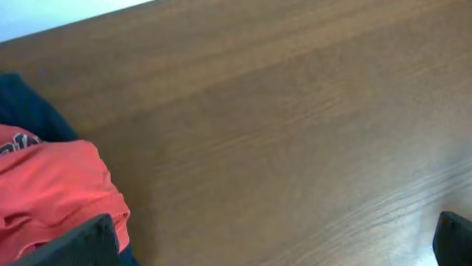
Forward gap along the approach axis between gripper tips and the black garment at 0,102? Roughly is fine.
26 centimeters ahead.
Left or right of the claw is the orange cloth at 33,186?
I'm going with left.
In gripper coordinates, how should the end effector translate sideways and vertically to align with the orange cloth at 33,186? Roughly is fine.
Move 22 centimeters left and 11 centimeters down.
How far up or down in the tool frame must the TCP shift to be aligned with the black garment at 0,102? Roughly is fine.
Move the gripper 7 centimeters down.
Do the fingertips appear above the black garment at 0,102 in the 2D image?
No.
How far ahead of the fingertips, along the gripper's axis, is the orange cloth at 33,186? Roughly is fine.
Estimated 16 centimeters.
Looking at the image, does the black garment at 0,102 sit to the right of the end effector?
No.
